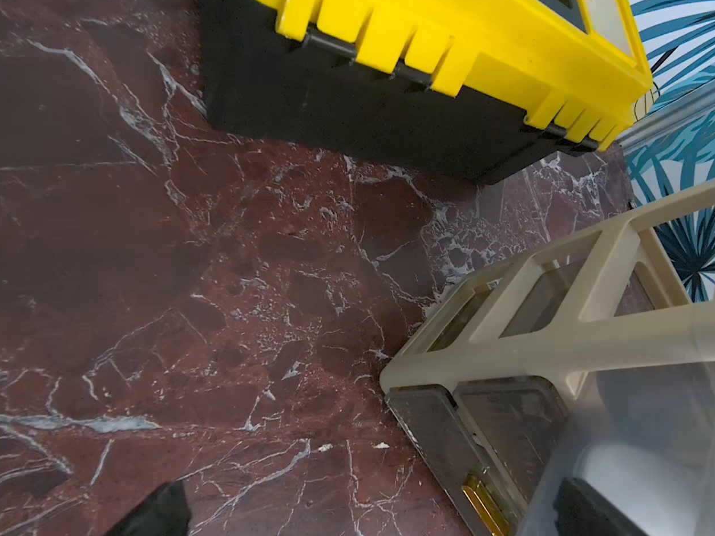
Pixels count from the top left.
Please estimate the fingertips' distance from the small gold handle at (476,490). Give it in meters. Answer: 0.207
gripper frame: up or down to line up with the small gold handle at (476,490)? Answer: down
